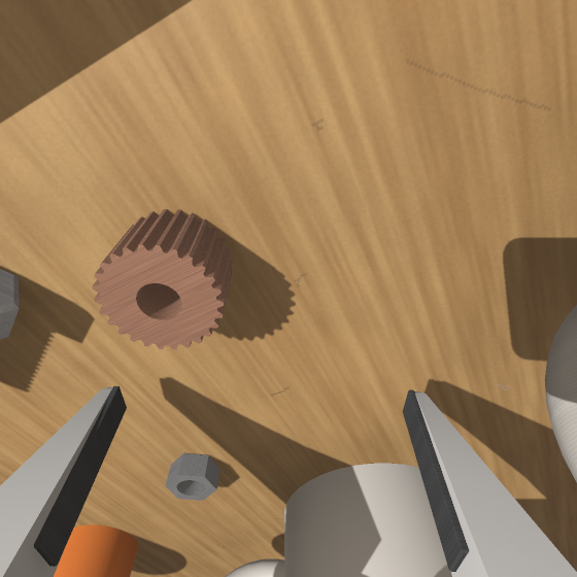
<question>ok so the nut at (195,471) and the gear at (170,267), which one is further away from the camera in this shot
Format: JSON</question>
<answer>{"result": "nut"}</answer>
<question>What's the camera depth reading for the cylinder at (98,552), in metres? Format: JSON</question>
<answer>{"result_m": 0.159}</answer>
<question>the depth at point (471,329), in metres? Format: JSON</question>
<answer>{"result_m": 0.107}</answer>
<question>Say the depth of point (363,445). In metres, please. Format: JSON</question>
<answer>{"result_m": 0.137}</answer>
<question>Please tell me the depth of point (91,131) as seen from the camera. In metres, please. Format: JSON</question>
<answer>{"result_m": 0.077}</answer>
